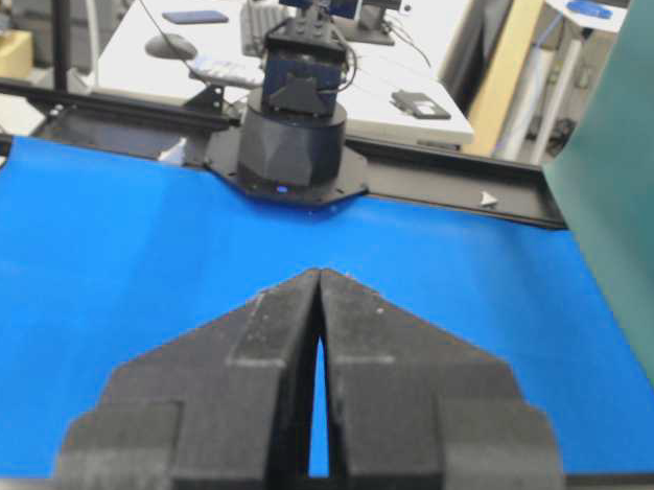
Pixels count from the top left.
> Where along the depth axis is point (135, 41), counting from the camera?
48.0 in
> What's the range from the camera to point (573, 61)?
87.2 in
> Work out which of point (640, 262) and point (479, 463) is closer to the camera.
point (479, 463)
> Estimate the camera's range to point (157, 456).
3.1 in
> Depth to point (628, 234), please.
28.6 in
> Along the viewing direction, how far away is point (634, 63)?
31.2 in
